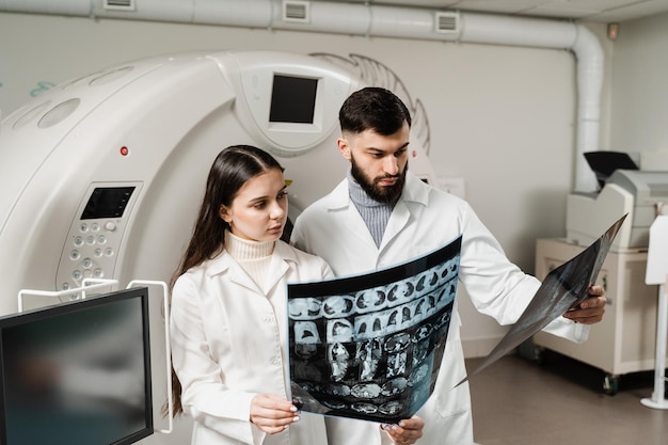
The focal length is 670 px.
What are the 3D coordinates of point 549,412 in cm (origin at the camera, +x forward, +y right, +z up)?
(333, 106, -94)

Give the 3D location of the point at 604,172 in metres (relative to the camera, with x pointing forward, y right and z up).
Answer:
(3.81, 1.53, 0.28)

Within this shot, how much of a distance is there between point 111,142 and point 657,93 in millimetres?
3562

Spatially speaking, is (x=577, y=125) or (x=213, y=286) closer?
(x=213, y=286)

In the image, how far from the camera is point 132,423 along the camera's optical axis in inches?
47.4

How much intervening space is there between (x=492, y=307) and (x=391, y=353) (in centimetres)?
48

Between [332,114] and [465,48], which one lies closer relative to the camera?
[332,114]

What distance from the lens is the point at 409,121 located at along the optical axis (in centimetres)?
145

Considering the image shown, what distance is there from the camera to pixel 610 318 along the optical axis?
3496mm

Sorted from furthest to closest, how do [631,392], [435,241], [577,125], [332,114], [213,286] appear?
[577,125]
[631,392]
[332,114]
[435,241]
[213,286]

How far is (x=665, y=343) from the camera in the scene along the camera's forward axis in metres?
3.36

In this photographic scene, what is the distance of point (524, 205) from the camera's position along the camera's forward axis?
14.1 ft

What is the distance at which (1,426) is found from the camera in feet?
3.15

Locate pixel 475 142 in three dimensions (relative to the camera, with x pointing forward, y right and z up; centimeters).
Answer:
(410, 86, 49)

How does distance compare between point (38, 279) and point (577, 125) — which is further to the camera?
point (577, 125)

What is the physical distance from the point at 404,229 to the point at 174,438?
786 millimetres

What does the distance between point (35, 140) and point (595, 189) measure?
3.46 meters

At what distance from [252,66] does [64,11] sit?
1.71m

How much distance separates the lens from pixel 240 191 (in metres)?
1.31

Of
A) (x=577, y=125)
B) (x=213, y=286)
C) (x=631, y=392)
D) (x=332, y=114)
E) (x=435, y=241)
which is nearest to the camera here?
(x=213, y=286)

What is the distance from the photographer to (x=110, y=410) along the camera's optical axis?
3.79ft

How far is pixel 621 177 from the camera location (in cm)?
350

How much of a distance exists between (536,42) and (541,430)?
7.48 feet
